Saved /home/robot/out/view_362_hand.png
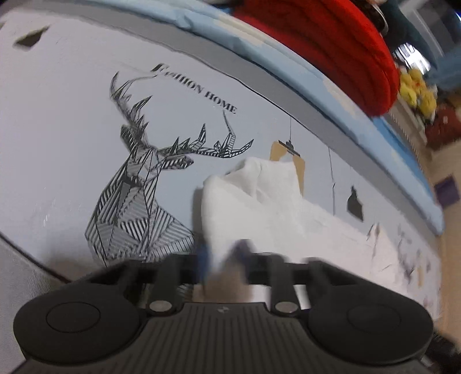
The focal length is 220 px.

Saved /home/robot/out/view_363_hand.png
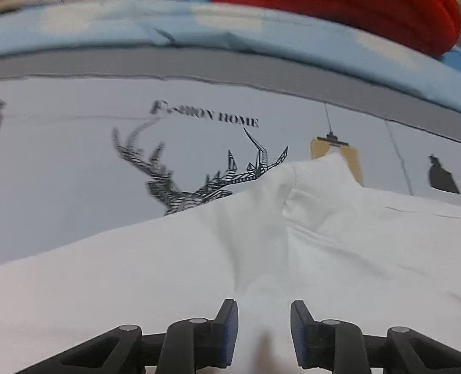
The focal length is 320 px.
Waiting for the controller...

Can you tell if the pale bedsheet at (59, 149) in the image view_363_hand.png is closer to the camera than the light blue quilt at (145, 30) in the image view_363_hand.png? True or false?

True

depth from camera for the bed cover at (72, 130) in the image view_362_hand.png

15.9 cm

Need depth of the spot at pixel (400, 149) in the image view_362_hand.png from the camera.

71.3 cm

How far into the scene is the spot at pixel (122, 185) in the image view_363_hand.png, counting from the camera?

29.3 cm

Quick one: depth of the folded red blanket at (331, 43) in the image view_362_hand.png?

40.8 cm

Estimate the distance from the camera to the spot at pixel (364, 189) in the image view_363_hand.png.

32.7 cm

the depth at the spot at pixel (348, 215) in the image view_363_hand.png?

29.8 cm

